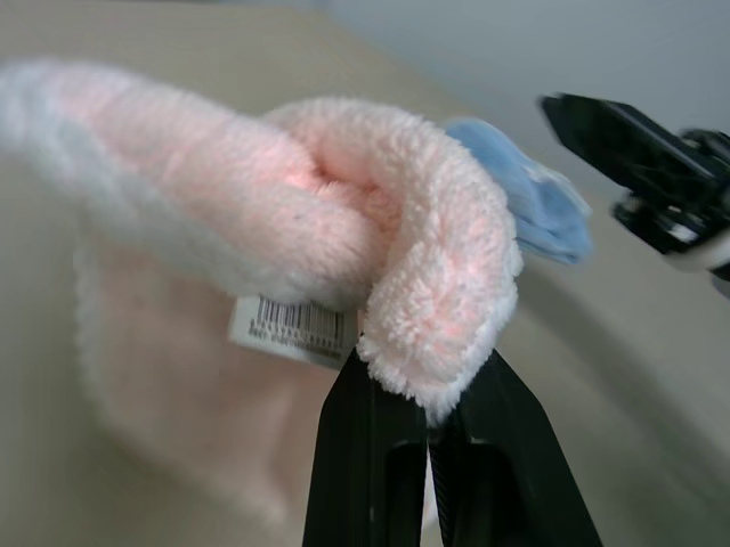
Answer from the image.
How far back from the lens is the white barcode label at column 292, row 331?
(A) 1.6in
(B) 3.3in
(B)
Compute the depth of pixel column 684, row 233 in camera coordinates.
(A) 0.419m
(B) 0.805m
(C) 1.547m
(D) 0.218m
(D)
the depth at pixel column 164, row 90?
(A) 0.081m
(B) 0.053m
(A)
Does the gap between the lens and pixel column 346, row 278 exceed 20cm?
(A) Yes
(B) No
(B)
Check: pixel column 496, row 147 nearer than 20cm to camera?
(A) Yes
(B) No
(B)
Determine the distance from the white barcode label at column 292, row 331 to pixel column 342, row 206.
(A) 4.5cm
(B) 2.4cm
(B)
